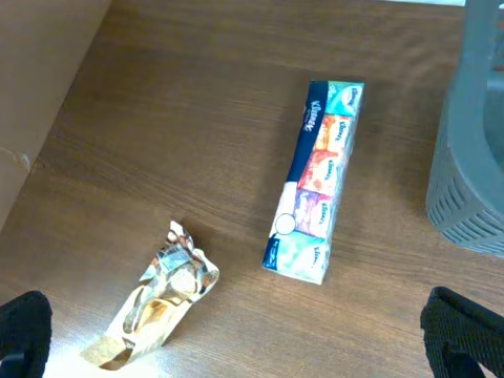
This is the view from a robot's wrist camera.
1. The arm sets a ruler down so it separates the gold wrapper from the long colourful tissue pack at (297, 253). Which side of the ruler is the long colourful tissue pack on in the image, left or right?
Right
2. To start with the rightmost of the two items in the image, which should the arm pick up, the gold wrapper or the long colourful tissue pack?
The long colourful tissue pack
